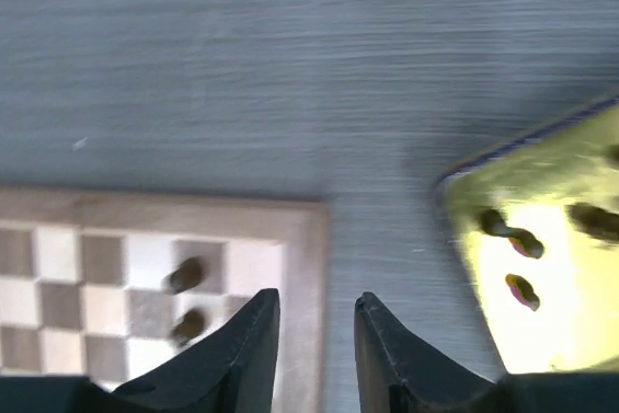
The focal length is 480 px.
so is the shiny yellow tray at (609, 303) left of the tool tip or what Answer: no
